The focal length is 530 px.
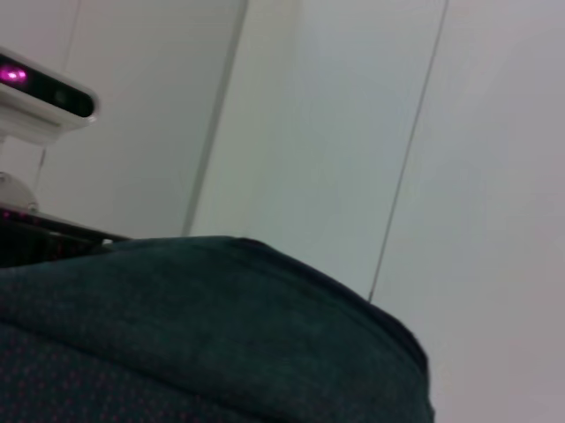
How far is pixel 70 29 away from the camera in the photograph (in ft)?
4.019

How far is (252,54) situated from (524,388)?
3.096 ft

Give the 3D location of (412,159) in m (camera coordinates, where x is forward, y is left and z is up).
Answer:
(0.675, -0.157, 0.069)

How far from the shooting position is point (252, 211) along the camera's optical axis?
40.52 inches

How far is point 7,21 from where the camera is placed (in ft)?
3.869

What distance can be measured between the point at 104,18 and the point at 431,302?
1.031 m

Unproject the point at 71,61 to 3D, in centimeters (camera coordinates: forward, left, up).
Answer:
(123.4, 49.7, 35.0)

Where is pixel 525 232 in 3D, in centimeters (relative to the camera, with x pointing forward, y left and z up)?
(52.4, -23.1, -1.8)

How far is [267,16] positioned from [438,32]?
0.600 m

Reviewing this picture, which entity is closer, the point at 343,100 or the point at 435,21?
the point at 435,21

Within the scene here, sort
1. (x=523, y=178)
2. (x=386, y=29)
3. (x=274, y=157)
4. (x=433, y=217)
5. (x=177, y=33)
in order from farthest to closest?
(x=177, y=33) > (x=274, y=157) > (x=386, y=29) > (x=433, y=217) > (x=523, y=178)

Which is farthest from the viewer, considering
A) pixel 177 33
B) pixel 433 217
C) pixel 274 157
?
pixel 177 33

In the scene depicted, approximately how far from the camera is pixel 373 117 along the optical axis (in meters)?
0.755

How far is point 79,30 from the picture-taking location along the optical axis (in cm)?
123.3

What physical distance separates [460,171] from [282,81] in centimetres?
51.0

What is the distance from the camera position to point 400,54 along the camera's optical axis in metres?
0.730

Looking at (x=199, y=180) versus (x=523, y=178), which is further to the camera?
(x=199, y=180)

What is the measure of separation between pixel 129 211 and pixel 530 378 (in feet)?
3.416

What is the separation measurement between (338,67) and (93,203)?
0.733 m

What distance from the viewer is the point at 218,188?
1234mm

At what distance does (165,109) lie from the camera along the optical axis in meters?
1.321

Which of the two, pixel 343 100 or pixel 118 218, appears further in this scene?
pixel 118 218

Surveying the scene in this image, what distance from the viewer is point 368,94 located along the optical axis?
77.4cm
